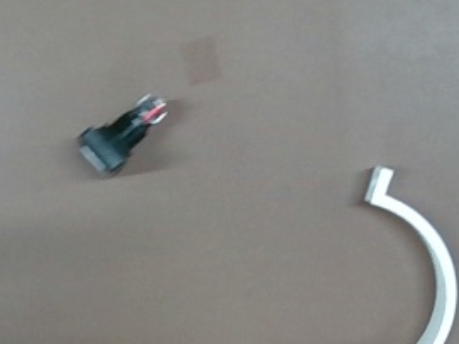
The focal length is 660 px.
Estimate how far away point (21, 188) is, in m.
0.49
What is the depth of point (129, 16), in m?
0.46
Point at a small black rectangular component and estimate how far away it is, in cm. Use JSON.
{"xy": [119, 141], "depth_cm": 44.7}
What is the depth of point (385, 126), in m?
0.46
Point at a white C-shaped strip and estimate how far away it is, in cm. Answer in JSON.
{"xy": [446, 305], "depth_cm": 47.3}
